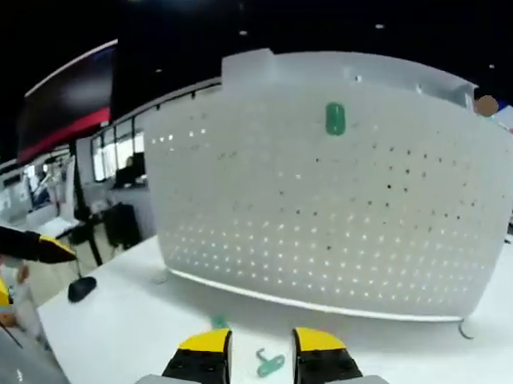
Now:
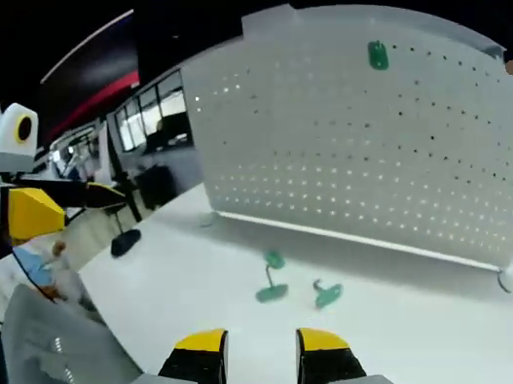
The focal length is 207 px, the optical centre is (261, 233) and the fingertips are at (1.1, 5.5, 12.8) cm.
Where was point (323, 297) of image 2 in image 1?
[266, 367]
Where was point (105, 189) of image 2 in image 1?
[56, 245]
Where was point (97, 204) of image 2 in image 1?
[49, 260]
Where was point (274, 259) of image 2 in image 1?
[219, 325]
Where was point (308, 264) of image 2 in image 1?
[252, 332]
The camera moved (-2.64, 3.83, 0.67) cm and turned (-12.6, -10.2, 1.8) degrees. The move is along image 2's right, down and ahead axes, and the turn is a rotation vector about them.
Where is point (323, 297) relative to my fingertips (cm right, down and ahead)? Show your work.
Same point in image 1: (266, 367)
Lens distortion: too large to triangulate
Estimated depth ≈ 25.0 cm
Right of the camera ≈ 8.0 cm
Down from the camera ≈ 8.3 cm
From the fingertips = (right, down, depth) - fingertips = (8.0, 8.3, 25.0) - (1.1, 5.5, 12.8) = (6.9, 2.8, 12.2) cm
Between the fingers? no
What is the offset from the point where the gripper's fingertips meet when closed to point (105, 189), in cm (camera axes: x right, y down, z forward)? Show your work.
Same point in image 1: (56, 245)
Lens distortion: too large to triangulate
Estimated depth ≈ 16.2 cm
Right of the camera ≈ -15.9 cm
Down from the camera ≈ -4.5 cm
From the fingertips = (right, down, depth) - fingertips = (-15.9, -4.5, 16.2) - (1.1, 5.5, 12.8) = (-17.0, -10.0, 3.4) cm
Between the fingers? no
